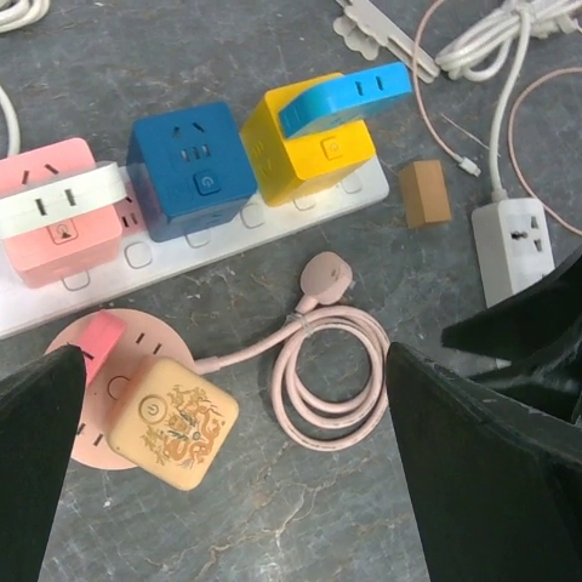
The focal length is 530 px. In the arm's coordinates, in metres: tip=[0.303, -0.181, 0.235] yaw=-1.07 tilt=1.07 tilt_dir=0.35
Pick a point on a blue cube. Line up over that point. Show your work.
Blue cube: at (190, 164)
Spot straight below the gripper: (166, 369)
Error right in the picture ≈ 0.011 m
Error up in the picture ≈ 0.114 m
Picture right, in the arm's axes = (cos(yaw), sin(yaw)) = (cos(-1.07), sin(-1.07)) = (0.480, -0.877)
Picture up, in the arm's axes = (-sin(yaw), cos(yaw)) = (0.877, 0.480)
Move = error right * picture right + error up * picture up = 0.011 * (0.480, -0.877) + 0.114 * (0.877, 0.480) = (0.105, 0.045) m
Goal = tip + move = (0.303, -0.181) + (0.105, 0.045) = (0.408, -0.136) m
Distance to move = sqrt(0.105^2 + 0.045^2) = 0.114 m
Lined up already (within 0.02 m)? 0.114 >= 0.02, so no
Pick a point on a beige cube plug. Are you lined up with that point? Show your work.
Beige cube plug: at (176, 422)
Spot straight below the gripper: (166, 369)
Error right in the picture ≈ 0.006 m
Error up in the picture ≈ -0.027 m
Picture right, in the arm's axes = (cos(yaw), sin(yaw)) = (cos(-1.07), sin(-1.07)) = (0.480, -0.877)
Picture up, in the arm's axes = (-sin(yaw), cos(yaw)) = (0.877, 0.480)
Move = error right * picture right + error up * picture up = 0.006 * (0.480, -0.877) + (-0.027) * (0.877, 0.480) = (-0.021, -0.018) m
Goal = tip + move = (0.303, -0.181) + (-0.021, -0.018) = (0.282, -0.199) m
Distance to move = sqrt((-0.021)^2 + (-0.018)^2) = 0.028 m
Lined up (within 0.02 m)? 0.028 >= 0.02, so no
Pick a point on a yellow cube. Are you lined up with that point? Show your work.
Yellow cube: at (306, 146)
Spot straight below the gripper: (166, 369)
Error right in the picture ≈ 0.081 m
Error up in the picture ≈ 0.133 m
Picture right, in the arm's axes = (cos(yaw), sin(yaw)) = (cos(-1.07), sin(-1.07)) = (0.480, -0.877)
Picture up, in the arm's axes = (-sin(yaw), cos(yaw)) = (0.877, 0.480)
Move = error right * picture right + error up * picture up = 0.081 * (0.480, -0.877) + 0.133 * (0.877, 0.480) = (0.156, -0.007) m
Goal = tip + move = (0.303, -0.181) + (0.156, -0.007) = (0.459, -0.188) m
Distance to move = sqrt(0.156^2 + (-0.007)^2) = 0.156 m
Lined up (within 0.02 m)? 0.156 >= 0.02, so no
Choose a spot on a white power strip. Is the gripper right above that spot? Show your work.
White power strip: at (83, 297)
Spot straight below the gripper: (166, 369)
Error right in the picture ≈ -0.045 m
Error up in the picture ≈ 0.046 m
Picture right, in the arm's axes = (cos(yaw), sin(yaw)) = (cos(-1.07), sin(-1.07)) = (0.480, -0.877)
Picture up, in the arm's axes = (-sin(yaw), cos(yaw)) = (0.877, 0.480)
Move = error right * picture right + error up * picture up = -0.045 * (0.480, -0.877) + 0.046 * (0.877, 0.480) = (0.019, 0.062) m
Goal = tip + move = (0.303, -0.181) + (0.019, 0.062) = (0.322, -0.119) m
Distance to move = sqrt(0.019^2 + 0.062^2) = 0.065 m
Lined up (within 0.02 m)? 0.065 >= 0.02, so no
